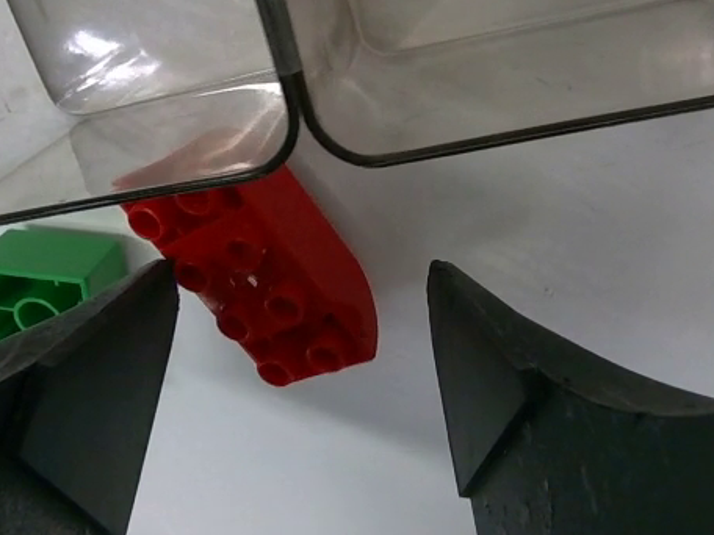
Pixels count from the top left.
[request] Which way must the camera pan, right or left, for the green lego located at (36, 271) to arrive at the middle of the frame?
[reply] Left.
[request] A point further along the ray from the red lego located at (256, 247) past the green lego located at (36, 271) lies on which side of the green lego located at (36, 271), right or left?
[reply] Left.
